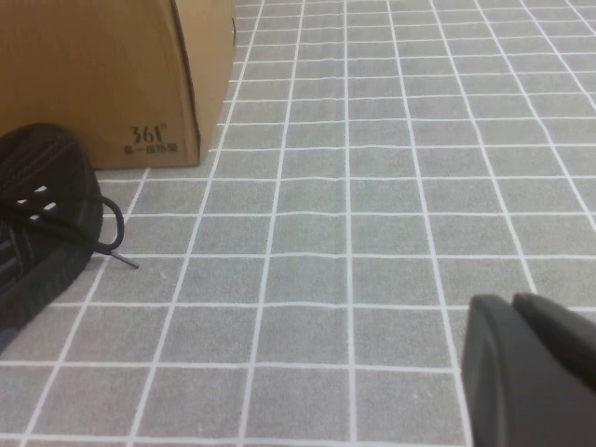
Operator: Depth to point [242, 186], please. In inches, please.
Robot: 15.3 inches.
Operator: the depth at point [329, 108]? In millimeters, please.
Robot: I'd estimate 467 millimeters.
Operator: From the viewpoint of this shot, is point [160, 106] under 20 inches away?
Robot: yes
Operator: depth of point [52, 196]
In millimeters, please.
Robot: Maybe 335 millimeters.
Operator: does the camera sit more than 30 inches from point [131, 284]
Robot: no
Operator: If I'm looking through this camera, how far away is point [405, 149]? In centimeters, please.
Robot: Around 41.4 centimeters.
